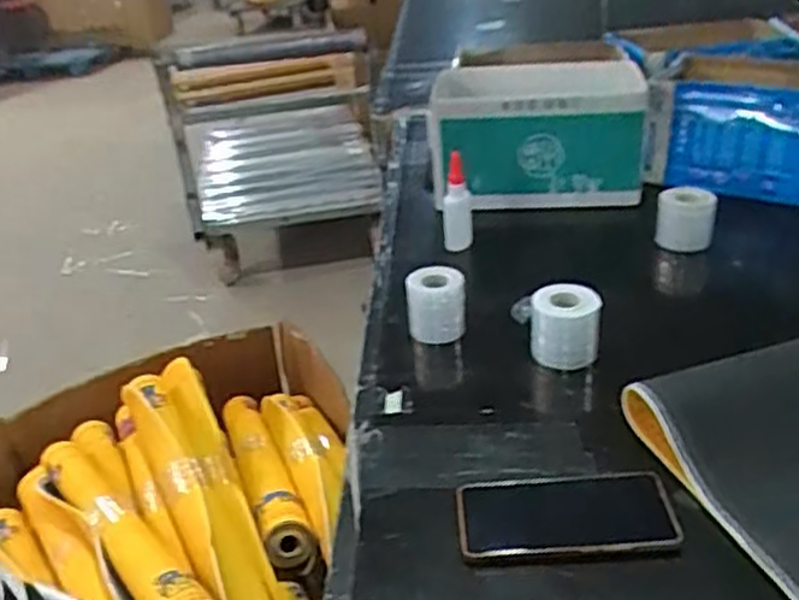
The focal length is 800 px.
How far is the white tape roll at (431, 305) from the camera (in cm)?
88.3
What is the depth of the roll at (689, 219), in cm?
103.7
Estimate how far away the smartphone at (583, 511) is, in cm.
64.3
